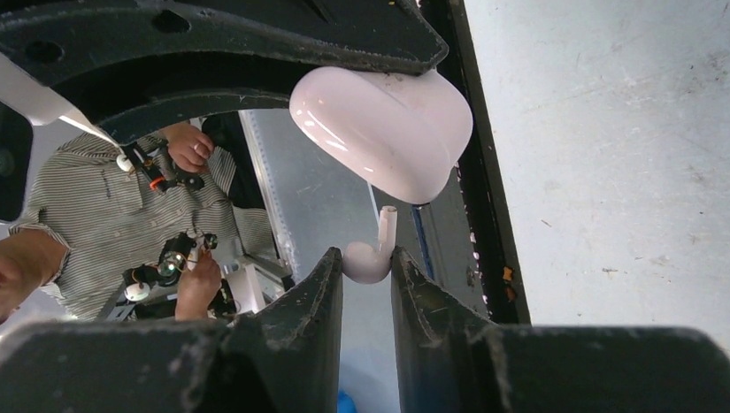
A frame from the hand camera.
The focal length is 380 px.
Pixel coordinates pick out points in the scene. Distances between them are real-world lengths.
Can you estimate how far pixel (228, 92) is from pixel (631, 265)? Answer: 194 millimetres
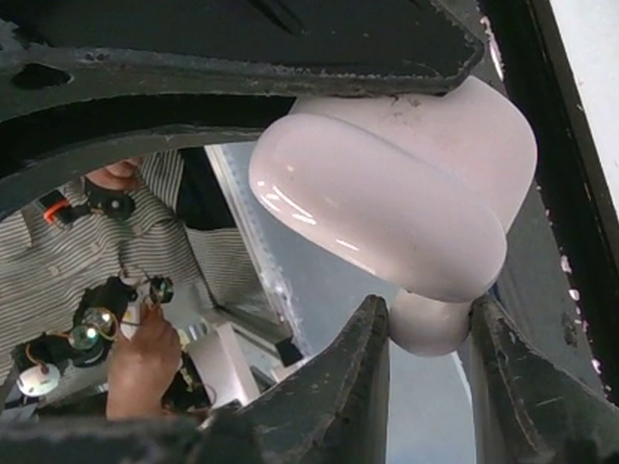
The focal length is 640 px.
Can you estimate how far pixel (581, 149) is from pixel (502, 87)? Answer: 39 millimetres
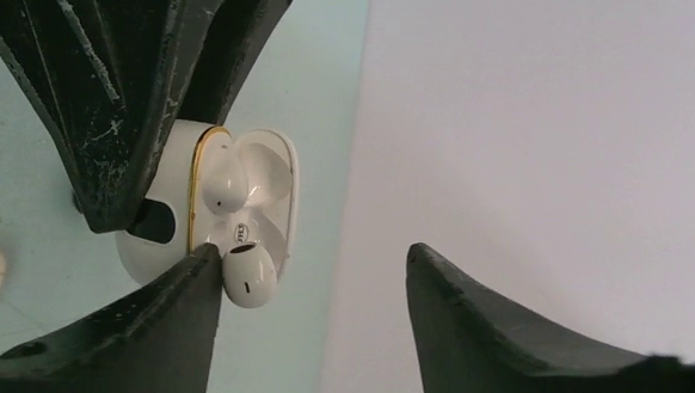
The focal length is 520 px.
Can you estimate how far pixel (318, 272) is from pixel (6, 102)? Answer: 512 millimetres
